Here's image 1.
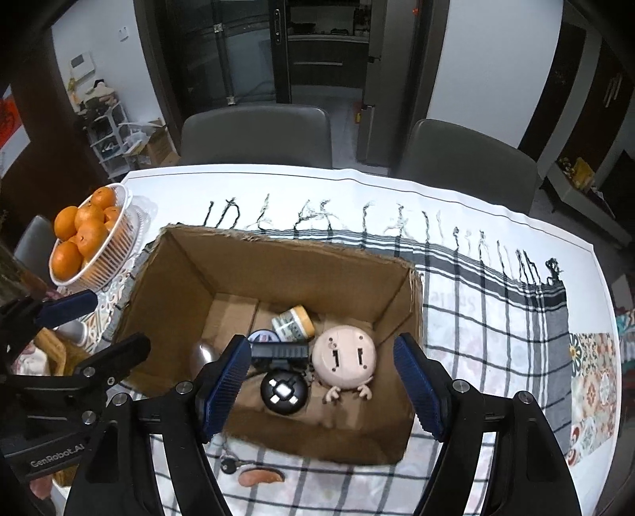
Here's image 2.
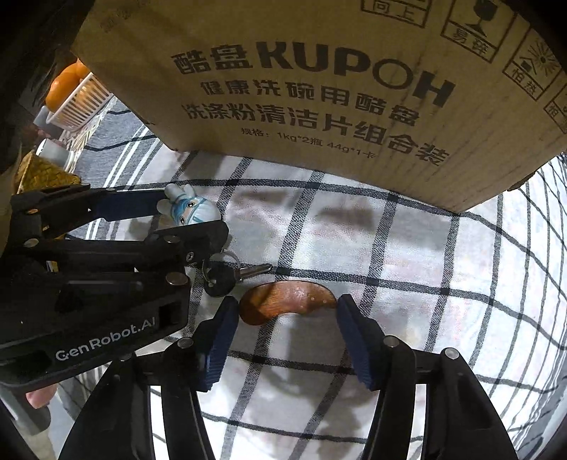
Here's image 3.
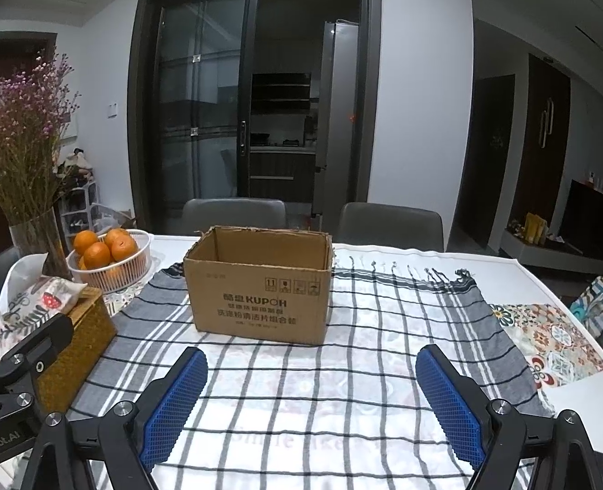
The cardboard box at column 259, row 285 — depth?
16.4 inches.
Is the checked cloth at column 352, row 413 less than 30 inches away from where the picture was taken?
Yes.
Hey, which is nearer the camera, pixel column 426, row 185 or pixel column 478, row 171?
Pixel column 426, row 185.
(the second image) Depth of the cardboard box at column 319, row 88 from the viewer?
2.5 inches.
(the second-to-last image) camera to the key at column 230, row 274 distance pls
5.1 inches.
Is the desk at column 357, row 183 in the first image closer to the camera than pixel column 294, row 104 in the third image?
Yes.
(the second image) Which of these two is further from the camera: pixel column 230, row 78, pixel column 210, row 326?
Pixel column 210, row 326.
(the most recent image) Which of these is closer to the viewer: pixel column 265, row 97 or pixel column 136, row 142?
Pixel column 136, row 142.
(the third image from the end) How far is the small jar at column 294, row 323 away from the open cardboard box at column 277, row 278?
2.2 inches.
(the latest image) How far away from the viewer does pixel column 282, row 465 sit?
10.2 inches.
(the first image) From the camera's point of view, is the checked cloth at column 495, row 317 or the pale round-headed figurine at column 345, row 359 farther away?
The checked cloth.
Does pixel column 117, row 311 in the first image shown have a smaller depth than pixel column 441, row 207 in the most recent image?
Yes.
